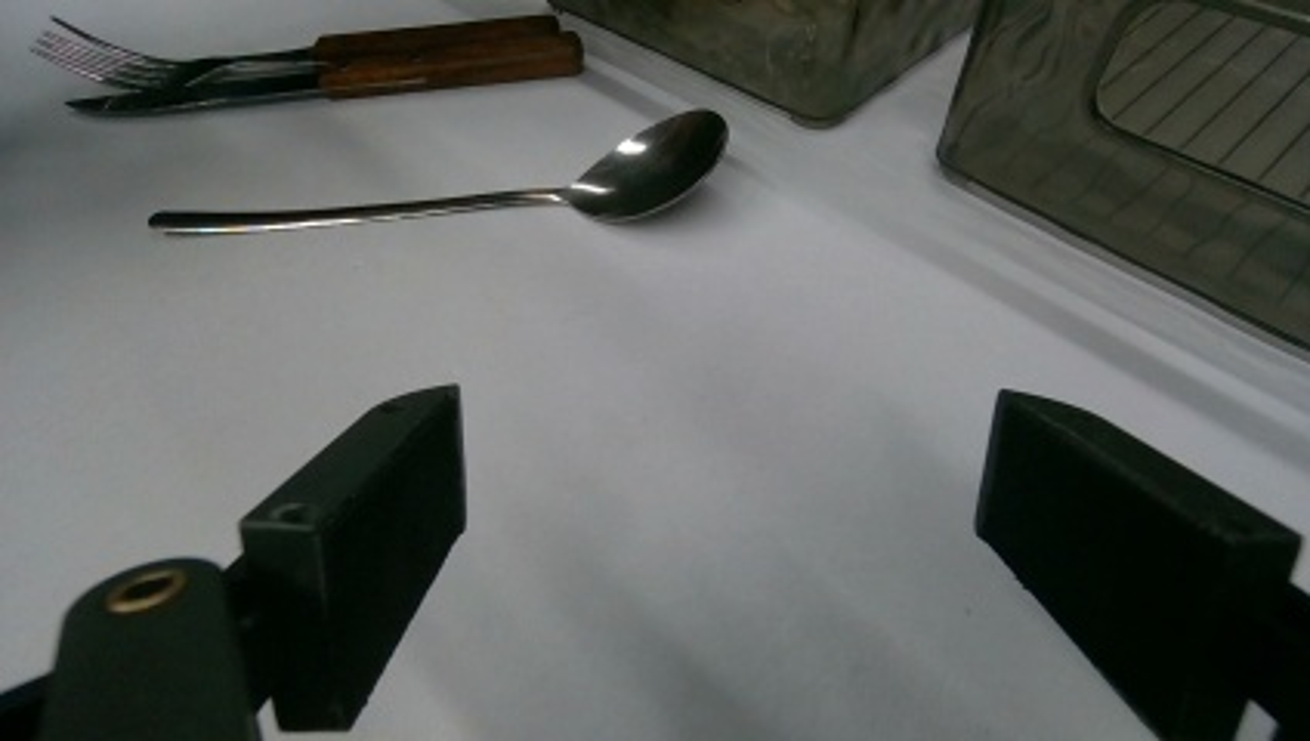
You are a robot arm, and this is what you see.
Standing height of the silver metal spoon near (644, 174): 2 centimeters
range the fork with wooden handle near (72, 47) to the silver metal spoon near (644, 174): 29 centimeters
